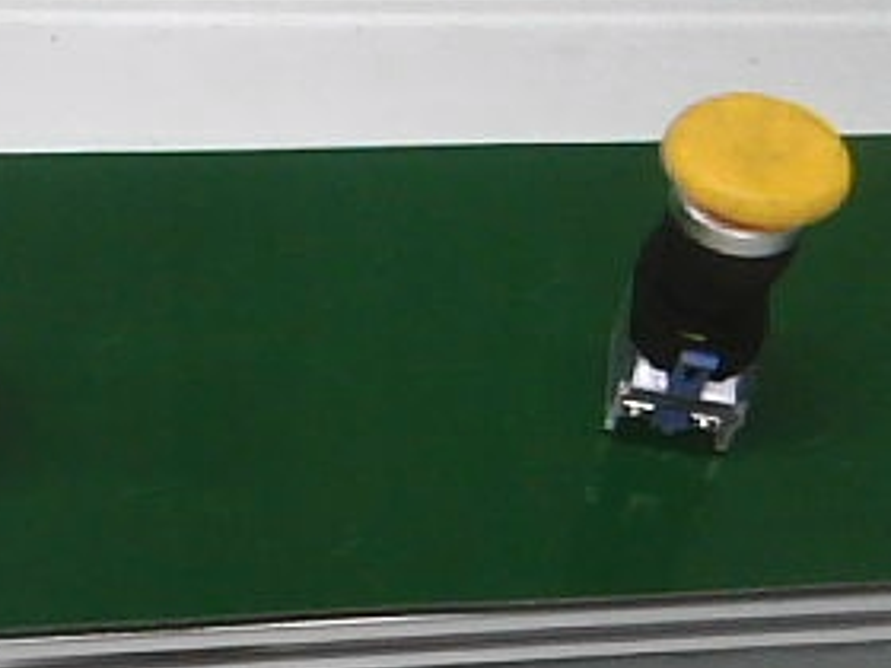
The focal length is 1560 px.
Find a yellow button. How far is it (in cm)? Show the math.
Position in the image: (755, 160)
Endpoints: (667, 139), (849, 184)
Apparent size = sqrt((849 - 667)**2 + (184 - 139)**2) = 187 px
True size ~ 3.7 cm
Depth = focal length * true size / apparent size = 1560 * 3.7 / 187 = 30.9 cm
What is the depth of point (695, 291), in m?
0.329
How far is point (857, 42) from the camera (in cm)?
57.3
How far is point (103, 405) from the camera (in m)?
0.356
